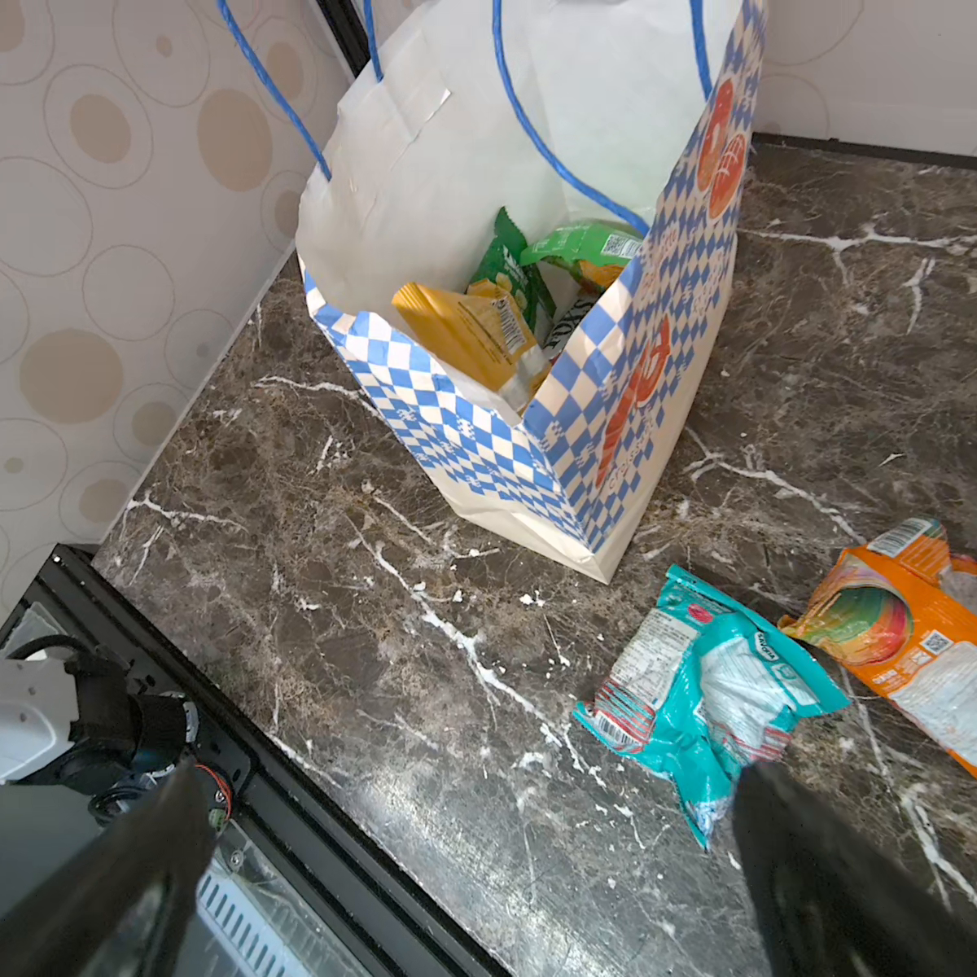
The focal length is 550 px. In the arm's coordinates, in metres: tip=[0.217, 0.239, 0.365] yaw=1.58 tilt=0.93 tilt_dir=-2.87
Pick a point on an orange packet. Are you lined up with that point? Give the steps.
Orange packet: pixel (954, 652)
Going straight down, the gripper lands at: (634, 762)
Gap right in the image ≈ 0.191 m
Gap up in the image ≈ 0.058 m
Image right, in the arm's axes = (cos(yaw), sin(yaw)) = (cos(1.58), sin(1.58)) = (-0.009, 1.000)
Image up, in the arm's axes = (-sin(yaw), cos(yaw)) = (-1.000, -0.009)
Move = gap right * image right + gap up * image up = 0.191 * (-0.009, 1.000) + 0.058 * (-1.000, -0.009) = (-0.060, 0.190) m
New position = tip + move = (0.217, 0.239) + (-0.060, 0.190) = (0.157, 0.429) m
Length of the move = sqrt((-0.060)^2 + 0.190^2) = 0.199 m
Lined up (within 0.02 m)? 0.199 >= 0.02, so no
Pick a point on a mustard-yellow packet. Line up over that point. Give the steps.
Mustard-yellow packet: pixel (468, 330)
Going straight down, the gripper lands at: (634, 762)
Gap right in the image ≈ -0.061 m
Gap up in the image ≈ 0.230 m
Image right, in the arm's axes = (cos(yaw), sin(yaw)) = (cos(1.58), sin(1.58)) = (-0.009, 1.000)
Image up, in the arm's axes = (-sin(yaw), cos(yaw)) = (-1.000, -0.009)
Move = gap right * image right + gap up * image up = -0.061 * (-0.009, 1.000) + 0.230 * (-1.000, -0.009) = (-0.229, -0.063) m
New position = tip + move = (0.217, 0.239) + (-0.229, -0.063) = (-0.012, 0.176) m
Length of the move = sqrt((-0.229)^2 + (-0.063)^2) = 0.238 m
Lined up already (within 0.02 m)? 0.238 >= 0.02, so no
